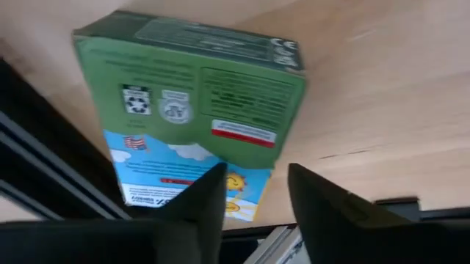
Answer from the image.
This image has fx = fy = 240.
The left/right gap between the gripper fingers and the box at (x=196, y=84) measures 2.2 cm to the left.
